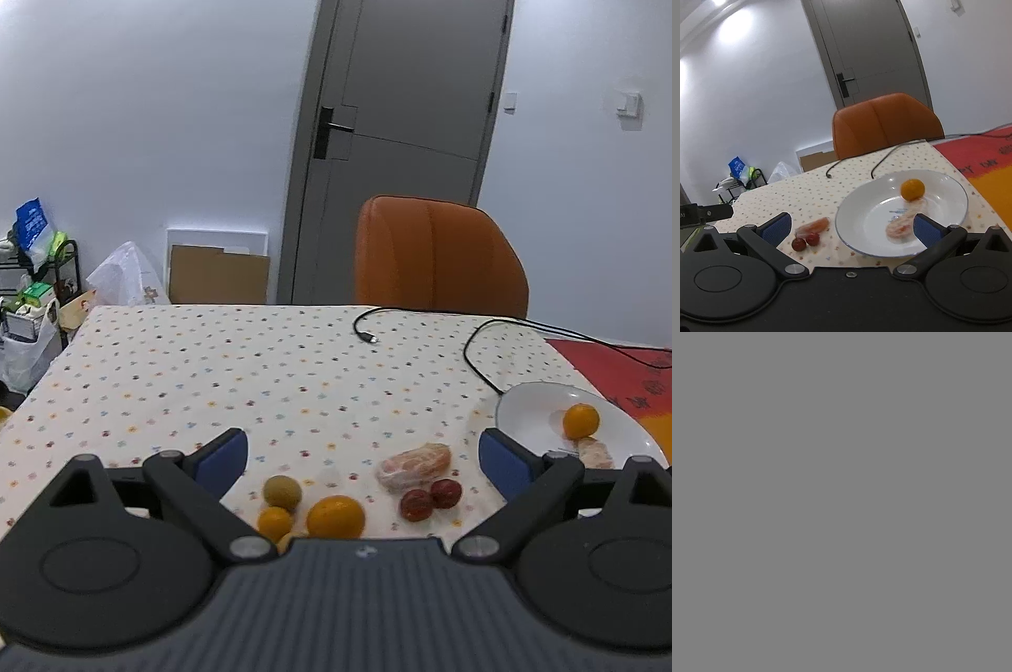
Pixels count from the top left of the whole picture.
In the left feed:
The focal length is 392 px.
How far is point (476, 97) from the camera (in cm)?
152.8
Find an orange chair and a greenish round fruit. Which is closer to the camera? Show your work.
Orange chair: at (440, 257), depth ≈ 80.4 cm
Greenish round fruit: at (282, 491), depth ≈ 25.6 cm
Comparison: 25.6 < 80.4
Closer: greenish round fruit
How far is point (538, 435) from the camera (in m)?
0.38
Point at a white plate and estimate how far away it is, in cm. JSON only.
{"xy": [532, 410], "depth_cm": 39.4}
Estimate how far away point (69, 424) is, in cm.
27.7
